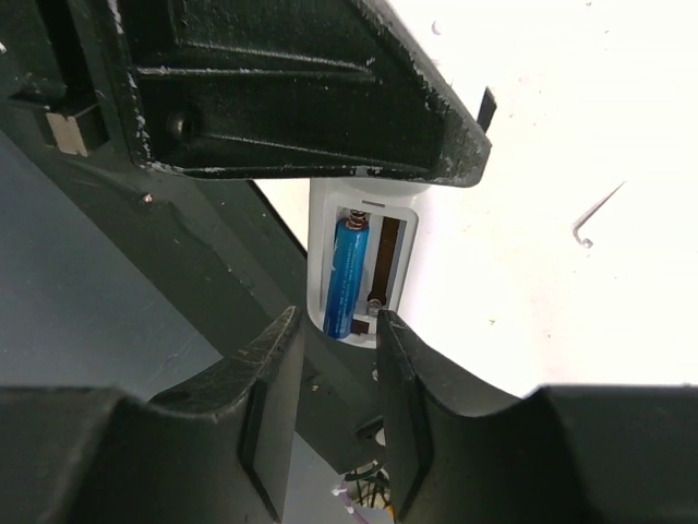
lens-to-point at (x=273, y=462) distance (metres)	0.094
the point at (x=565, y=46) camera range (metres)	0.298
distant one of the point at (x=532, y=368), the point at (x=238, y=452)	point at (x=532, y=368)
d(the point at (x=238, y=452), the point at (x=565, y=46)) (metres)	0.340
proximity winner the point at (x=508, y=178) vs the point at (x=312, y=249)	point at (x=312, y=249)
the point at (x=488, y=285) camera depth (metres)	0.391
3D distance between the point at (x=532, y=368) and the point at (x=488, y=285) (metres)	0.118
